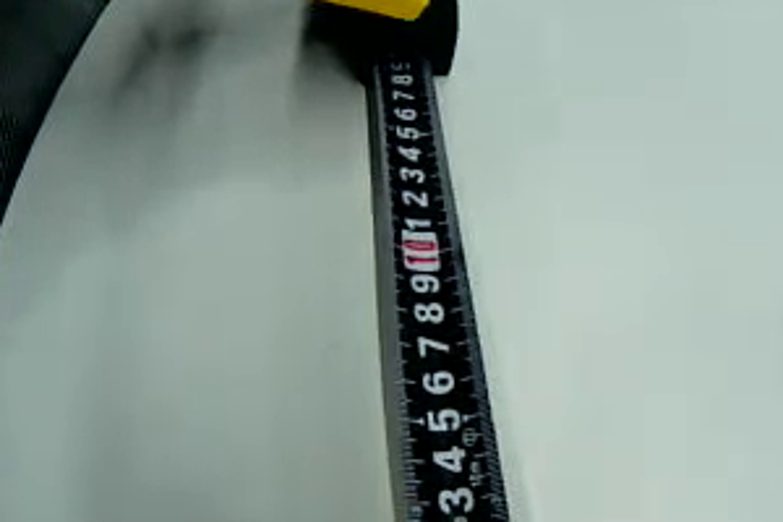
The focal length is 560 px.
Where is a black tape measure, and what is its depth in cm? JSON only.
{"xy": [450, 481], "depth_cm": 12.4}
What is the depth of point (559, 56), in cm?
21.1
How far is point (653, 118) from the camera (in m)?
0.194
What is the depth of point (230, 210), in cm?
17.8
